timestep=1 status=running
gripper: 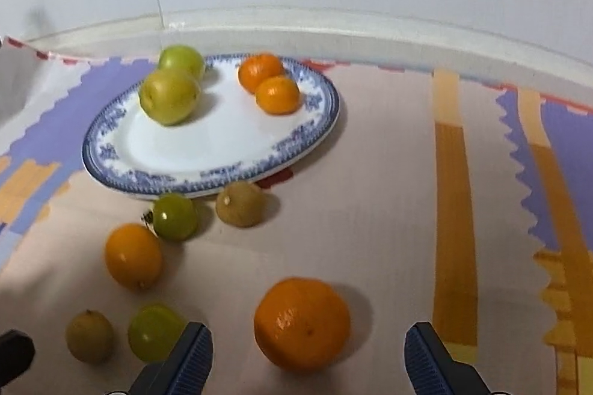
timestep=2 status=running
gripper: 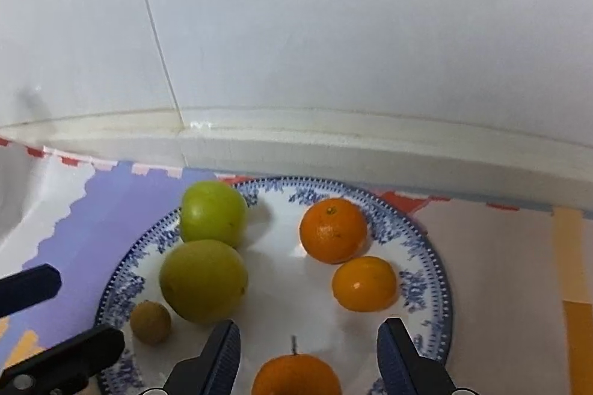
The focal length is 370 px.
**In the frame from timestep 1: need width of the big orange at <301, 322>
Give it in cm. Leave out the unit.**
4.0

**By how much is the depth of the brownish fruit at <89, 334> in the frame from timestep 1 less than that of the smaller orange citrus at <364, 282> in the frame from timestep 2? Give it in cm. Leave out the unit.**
4.6

